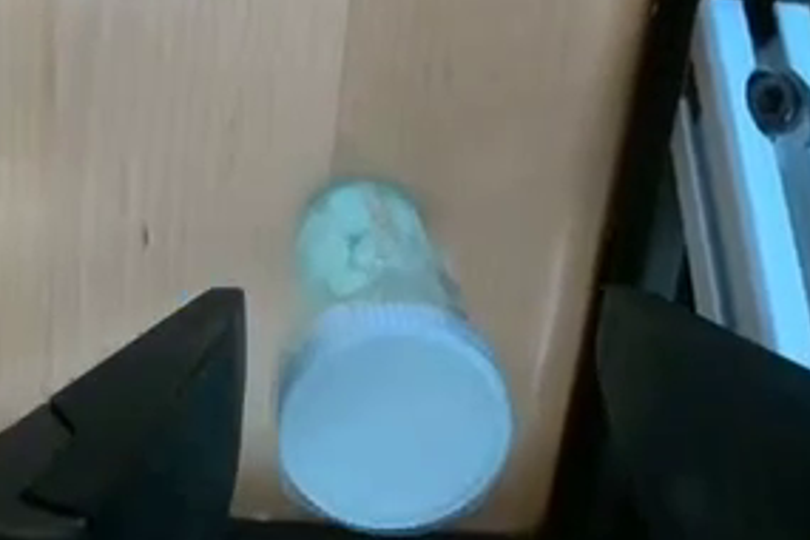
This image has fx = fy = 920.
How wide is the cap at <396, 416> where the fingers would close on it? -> 1.0 in.
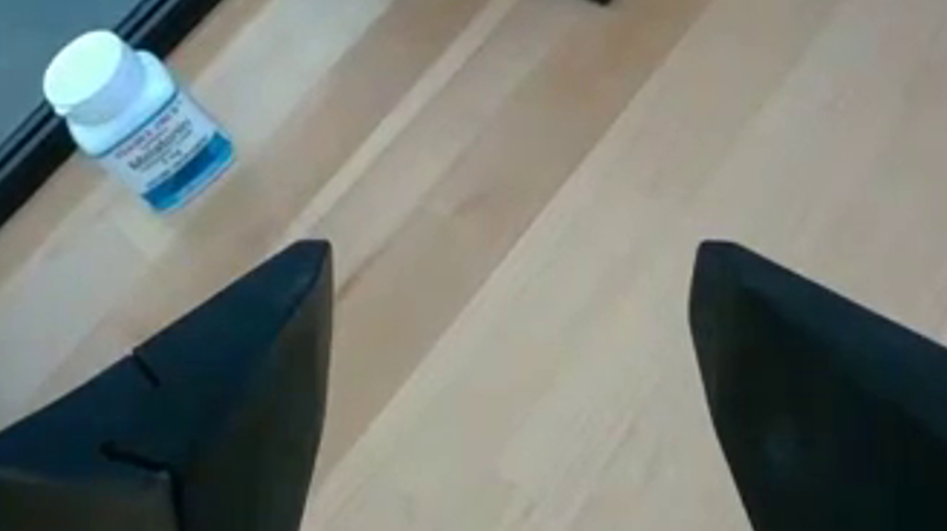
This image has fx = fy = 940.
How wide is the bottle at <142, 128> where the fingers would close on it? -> 1.9 in.
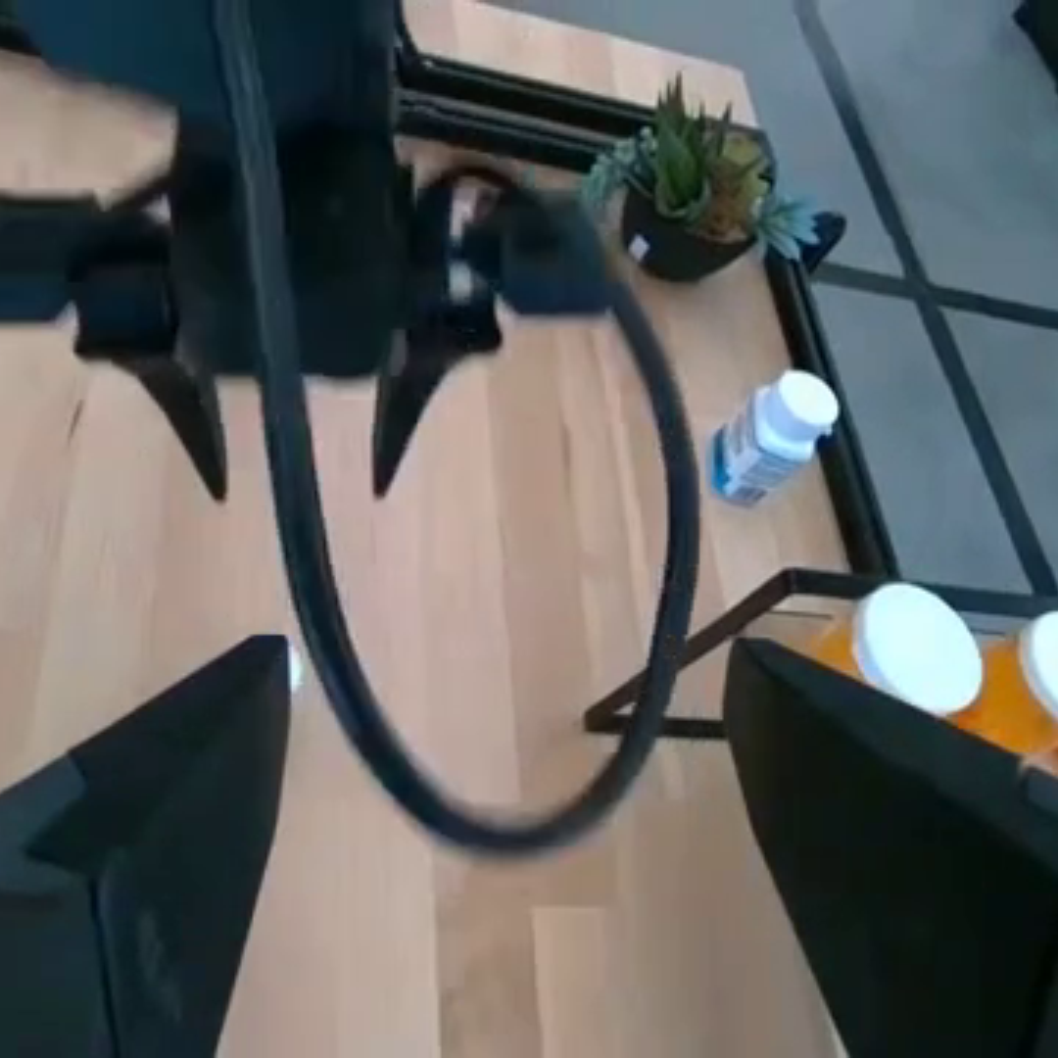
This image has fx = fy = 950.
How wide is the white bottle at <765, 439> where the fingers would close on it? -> 1.8 in.
